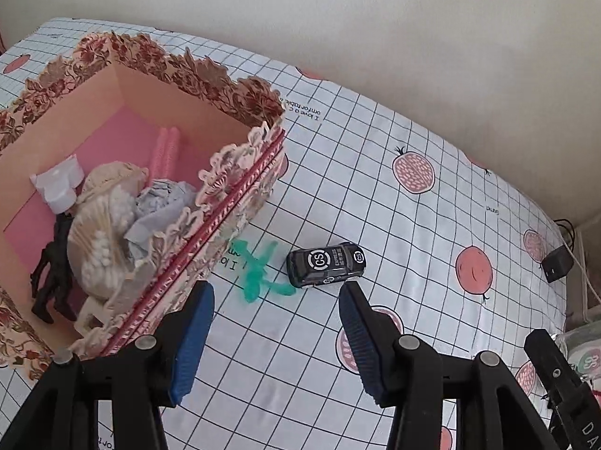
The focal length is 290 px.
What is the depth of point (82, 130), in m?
0.272
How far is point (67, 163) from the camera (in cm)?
23.3
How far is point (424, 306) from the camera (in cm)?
25.4
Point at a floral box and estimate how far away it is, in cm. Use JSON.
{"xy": [89, 106], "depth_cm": 26.1}
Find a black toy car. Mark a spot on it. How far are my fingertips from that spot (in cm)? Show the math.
Where the fingertips would meet: pixel (273, 288), depth ≈ 13.1 cm
Black toy car: pixel (339, 263), depth ≈ 23.4 cm
Ahead = object depth − fingertip depth = 23.4 − 13.1 = 10.3 cm
Right of the fingertips ≈ 5.5 cm
Down from the fingertips ≈ 0.7 cm
Distance = √(ahead² + right² + down²) = √(10.3² + 5.5² + 0.7²) = 11.7 cm
